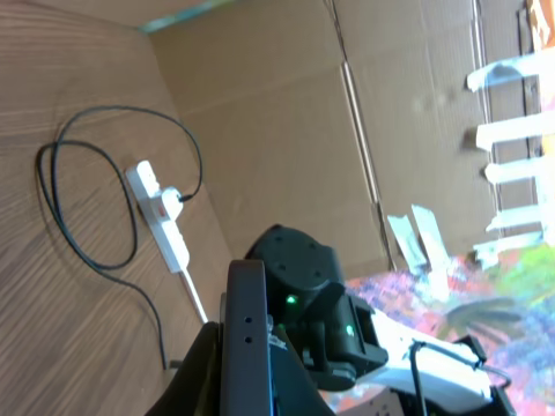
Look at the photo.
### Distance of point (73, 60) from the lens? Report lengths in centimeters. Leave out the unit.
54.0

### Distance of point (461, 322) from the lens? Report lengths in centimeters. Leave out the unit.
117.1

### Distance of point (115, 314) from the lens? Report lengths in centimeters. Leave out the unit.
47.7

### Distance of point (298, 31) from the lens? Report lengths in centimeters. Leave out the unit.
89.4

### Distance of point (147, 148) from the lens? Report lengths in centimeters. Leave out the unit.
71.6

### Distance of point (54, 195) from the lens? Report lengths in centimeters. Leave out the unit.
42.0

